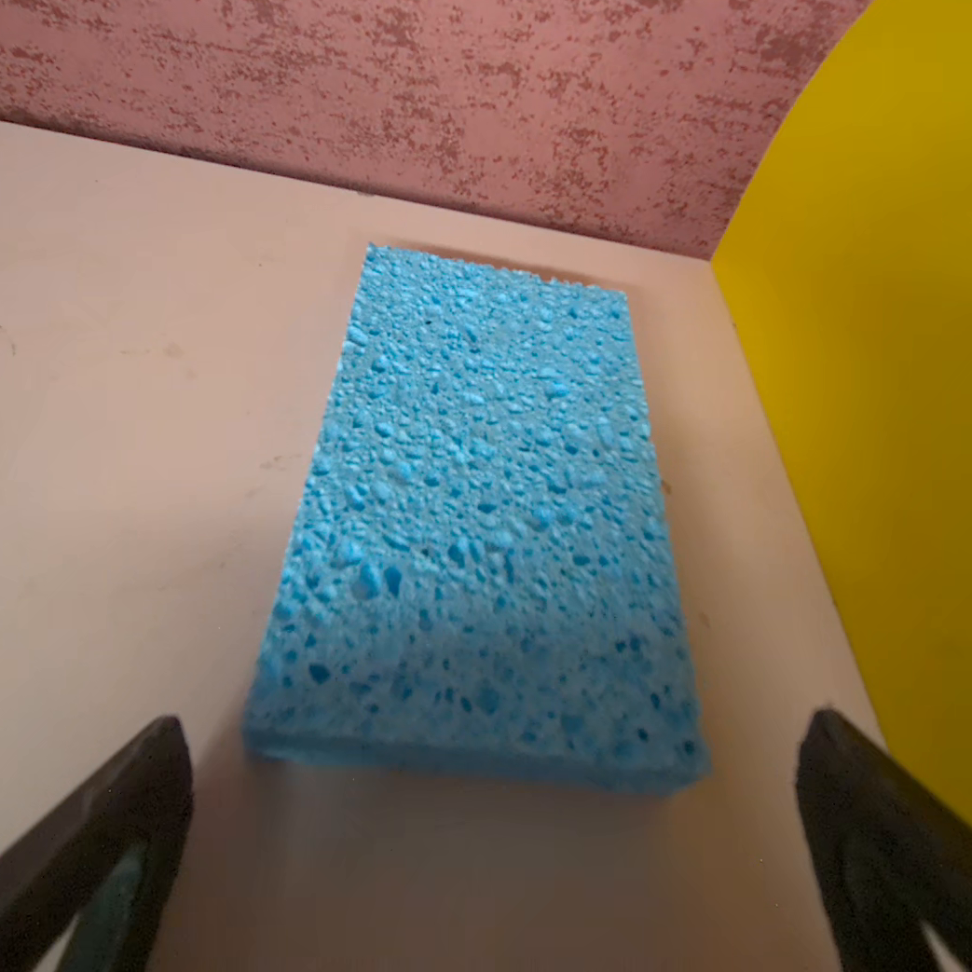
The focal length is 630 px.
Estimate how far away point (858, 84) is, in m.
0.166
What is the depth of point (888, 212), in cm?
15.0
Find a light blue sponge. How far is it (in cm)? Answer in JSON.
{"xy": [472, 636], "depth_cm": 10.8}
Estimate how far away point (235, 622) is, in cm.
11.9
